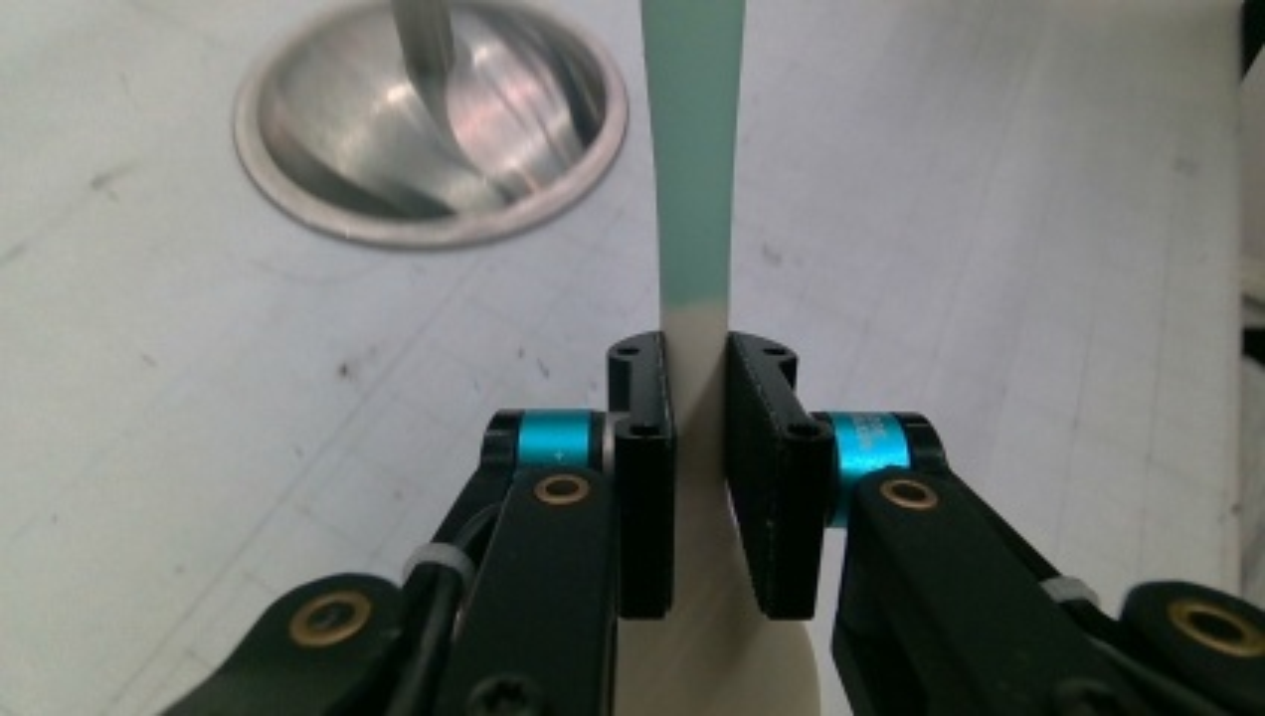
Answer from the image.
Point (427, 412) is 0.0 centimetres above the table.
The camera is 17.7 centimetres above the table.
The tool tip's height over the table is 7.6 centimetres.
